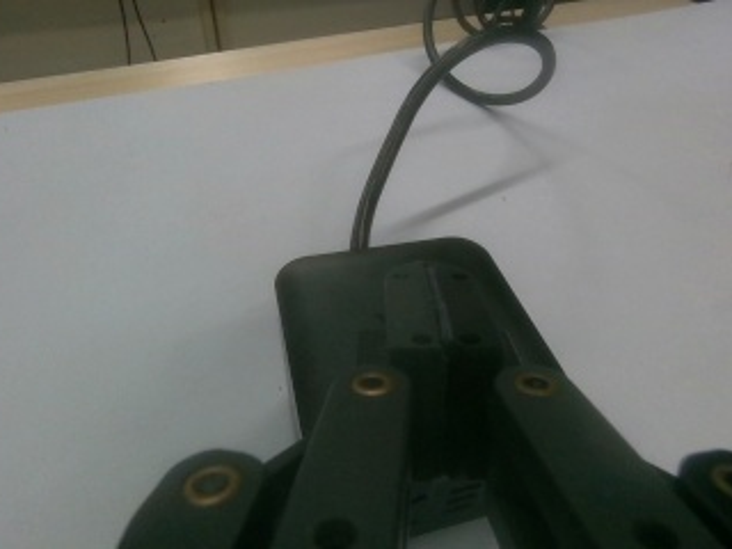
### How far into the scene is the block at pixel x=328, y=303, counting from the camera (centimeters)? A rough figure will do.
10

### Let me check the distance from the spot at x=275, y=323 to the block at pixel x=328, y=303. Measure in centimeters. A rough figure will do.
9

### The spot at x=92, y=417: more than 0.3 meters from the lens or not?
no

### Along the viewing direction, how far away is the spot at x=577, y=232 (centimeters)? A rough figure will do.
24

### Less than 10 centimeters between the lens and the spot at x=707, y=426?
no

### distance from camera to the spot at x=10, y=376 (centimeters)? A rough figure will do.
17

